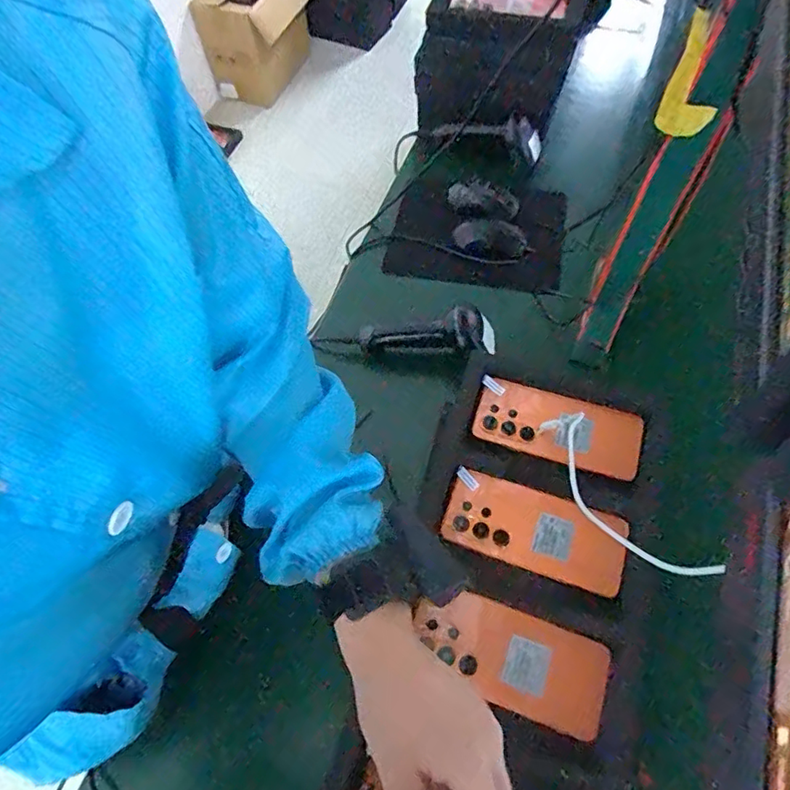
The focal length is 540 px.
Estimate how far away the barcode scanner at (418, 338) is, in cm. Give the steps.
Edges: (359, 333), (494, 333)
Actual size across the view ≈ 17.4 cm
Size in pixels = 494 − 359 = 135 px
Depth = focal length × actual size ÷ size in pixels = 540 × 17.4 ÷ 135 = 69.6 cm
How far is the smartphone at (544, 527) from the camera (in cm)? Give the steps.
Edges: (447, 504), (625, 563)
Actual size across the view ≈ 18.3 cm
Size in pixels = √((625 − 447)² + (563 − 504)²) = 188 px
Depth = focal length × actual size ÷ size in pixels = 540 × 18.3 ÷ 188 = 52.6 cm
